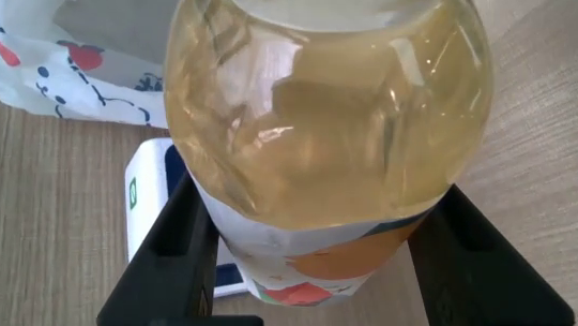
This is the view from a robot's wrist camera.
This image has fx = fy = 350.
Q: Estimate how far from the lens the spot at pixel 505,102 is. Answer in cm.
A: roughly 36.7 centimeters
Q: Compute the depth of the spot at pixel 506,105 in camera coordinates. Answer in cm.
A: roughly 36.6 centimeters
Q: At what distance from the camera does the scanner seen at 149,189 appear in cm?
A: roughly 19.1 centimeters
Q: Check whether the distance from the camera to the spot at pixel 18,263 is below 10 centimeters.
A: no
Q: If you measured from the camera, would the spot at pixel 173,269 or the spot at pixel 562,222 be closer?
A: the spot at pixel 173,269
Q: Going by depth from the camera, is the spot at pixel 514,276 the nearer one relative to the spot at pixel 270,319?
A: yes
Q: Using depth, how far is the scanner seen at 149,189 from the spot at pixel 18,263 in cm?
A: roughly 8.1 centimeters
